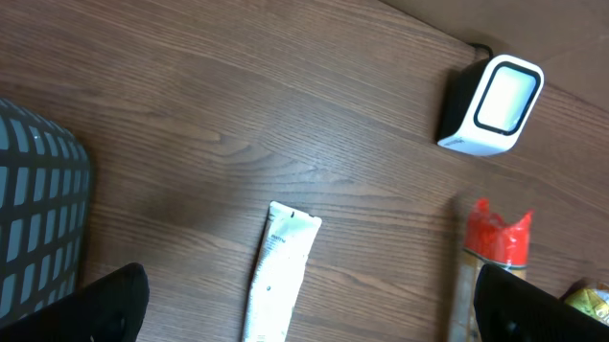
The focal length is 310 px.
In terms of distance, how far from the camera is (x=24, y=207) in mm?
218

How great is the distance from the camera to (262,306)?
14.74 inches

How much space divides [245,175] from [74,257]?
20.2 centimetres

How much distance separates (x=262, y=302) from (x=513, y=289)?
0.346 m

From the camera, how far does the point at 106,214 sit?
0.360 metres

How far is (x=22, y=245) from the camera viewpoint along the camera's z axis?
0.733 feet

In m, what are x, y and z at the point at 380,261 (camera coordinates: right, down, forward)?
(0.106, 0.127, 0.436)

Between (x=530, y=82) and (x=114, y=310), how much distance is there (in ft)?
1.568

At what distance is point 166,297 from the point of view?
375mm

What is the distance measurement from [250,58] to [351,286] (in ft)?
1.088

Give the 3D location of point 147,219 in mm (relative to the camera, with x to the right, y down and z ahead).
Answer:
(-187, 58, 370)

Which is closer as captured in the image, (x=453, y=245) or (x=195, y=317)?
(x=195, y=317)

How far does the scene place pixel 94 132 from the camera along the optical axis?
357mm

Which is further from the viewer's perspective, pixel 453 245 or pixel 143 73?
pixel 453 245

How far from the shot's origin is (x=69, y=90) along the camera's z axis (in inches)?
13.86

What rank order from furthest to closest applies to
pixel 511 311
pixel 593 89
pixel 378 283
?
pixel 593 89 → pixel 378 283 → pixel 511 311

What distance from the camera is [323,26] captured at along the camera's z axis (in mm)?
417

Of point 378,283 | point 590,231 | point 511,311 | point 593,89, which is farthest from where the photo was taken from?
point 590,231

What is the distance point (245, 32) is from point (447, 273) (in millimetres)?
443

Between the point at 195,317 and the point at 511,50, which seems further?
the point at 511,50

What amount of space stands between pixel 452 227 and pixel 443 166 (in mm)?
93

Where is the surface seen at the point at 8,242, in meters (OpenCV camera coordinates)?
(-0.196, 0.048, 0.206)

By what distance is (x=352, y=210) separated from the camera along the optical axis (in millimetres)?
427
